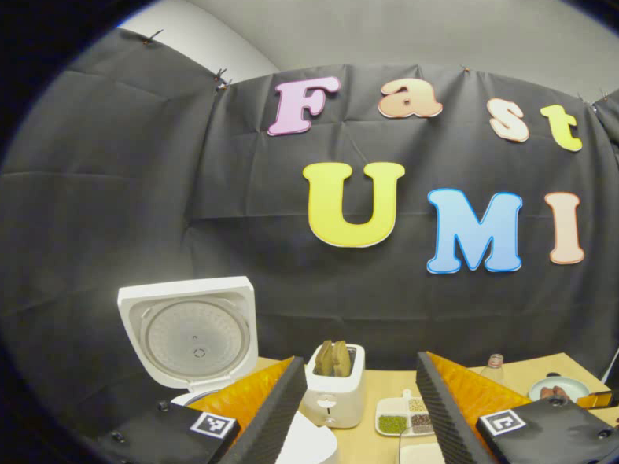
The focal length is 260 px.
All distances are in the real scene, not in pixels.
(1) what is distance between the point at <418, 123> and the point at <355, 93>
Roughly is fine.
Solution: ~30 centimeters
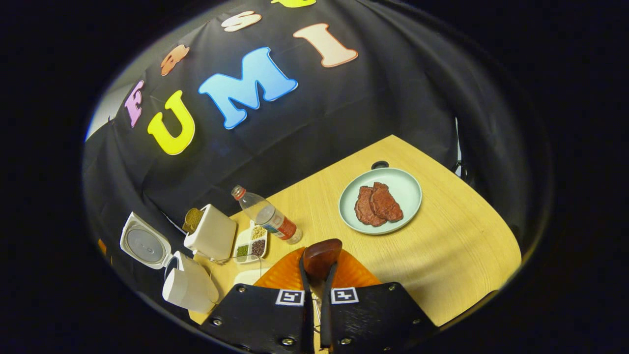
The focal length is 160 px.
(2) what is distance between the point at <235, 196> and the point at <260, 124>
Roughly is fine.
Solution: ~42 centimeters
